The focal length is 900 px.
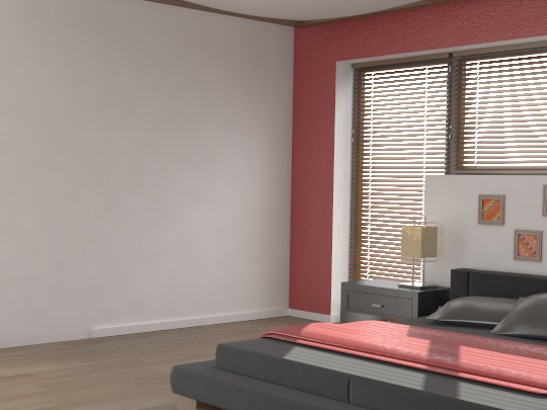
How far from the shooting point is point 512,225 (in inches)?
231

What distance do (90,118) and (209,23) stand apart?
130cm

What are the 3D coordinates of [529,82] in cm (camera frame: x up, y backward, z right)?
(83, -612, 173)

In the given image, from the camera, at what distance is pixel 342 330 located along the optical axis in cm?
466

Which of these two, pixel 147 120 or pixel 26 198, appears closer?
pixel 26 198

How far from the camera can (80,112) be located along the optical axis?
6240mm

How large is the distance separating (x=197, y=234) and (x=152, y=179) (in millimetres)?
592

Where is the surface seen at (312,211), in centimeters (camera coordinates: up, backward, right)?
(-5, -740, 32)

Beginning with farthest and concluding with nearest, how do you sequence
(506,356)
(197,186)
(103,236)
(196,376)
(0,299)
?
(197,186)
(103,236)
(0,299)
(196,376)
(506,356)

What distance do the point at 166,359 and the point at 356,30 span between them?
119 inches

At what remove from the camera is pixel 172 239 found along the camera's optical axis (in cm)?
679

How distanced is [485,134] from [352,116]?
52.4 inches

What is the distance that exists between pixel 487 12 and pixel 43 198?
3269mm

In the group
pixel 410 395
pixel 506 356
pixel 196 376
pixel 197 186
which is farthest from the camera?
pixel 197 186

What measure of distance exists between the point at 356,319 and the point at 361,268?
2.76 ft

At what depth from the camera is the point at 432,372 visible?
390 centimetres

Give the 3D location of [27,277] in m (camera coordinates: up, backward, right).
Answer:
(-0.49, -6.01, -1.65)

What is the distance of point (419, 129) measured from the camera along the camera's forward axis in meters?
6.81

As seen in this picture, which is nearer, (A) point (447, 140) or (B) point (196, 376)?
(B) point (196, 376)

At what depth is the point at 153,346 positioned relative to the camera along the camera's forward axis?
605 centimetres

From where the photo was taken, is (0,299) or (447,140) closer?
(0,299)

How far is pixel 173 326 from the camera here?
6798mm

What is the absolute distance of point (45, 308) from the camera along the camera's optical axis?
6097 millimetres
